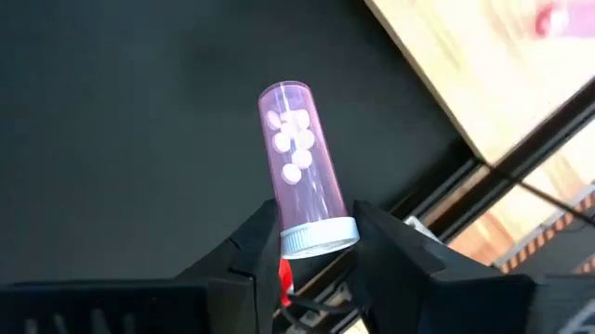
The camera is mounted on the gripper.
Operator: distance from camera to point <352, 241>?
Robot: Its depth is about 96 millimetres.
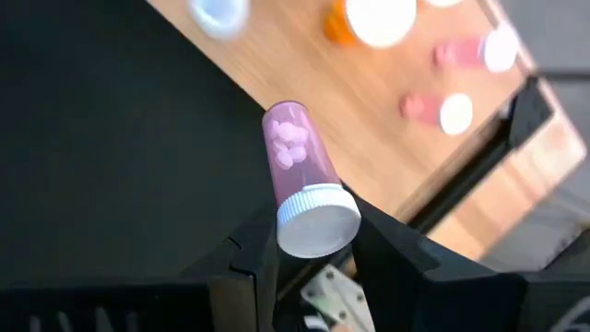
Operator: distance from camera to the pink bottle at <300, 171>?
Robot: Its depth is about 100 millimetres.
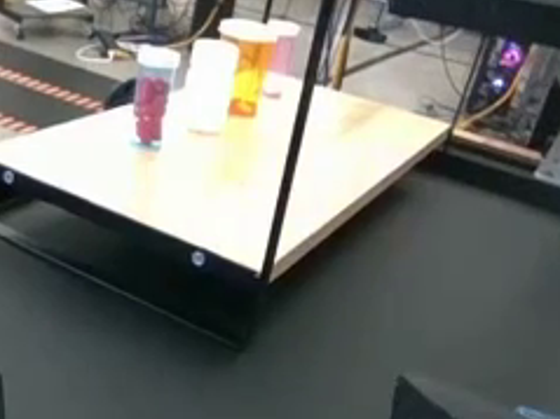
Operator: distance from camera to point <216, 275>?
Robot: Its depth is about 375 millimetres.
